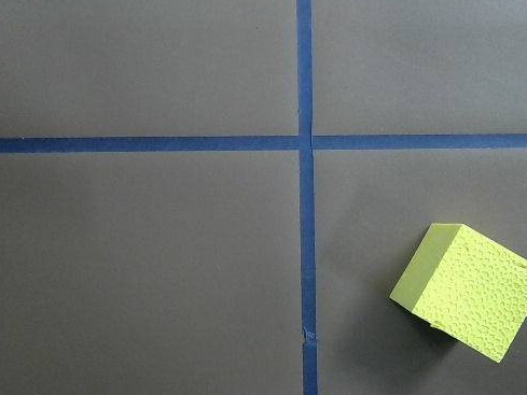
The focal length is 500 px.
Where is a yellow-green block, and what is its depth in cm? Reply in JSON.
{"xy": [466, 283], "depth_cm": 29.0}
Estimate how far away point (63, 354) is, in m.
0.34
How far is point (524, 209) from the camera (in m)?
0.35
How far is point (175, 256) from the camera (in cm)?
34.0
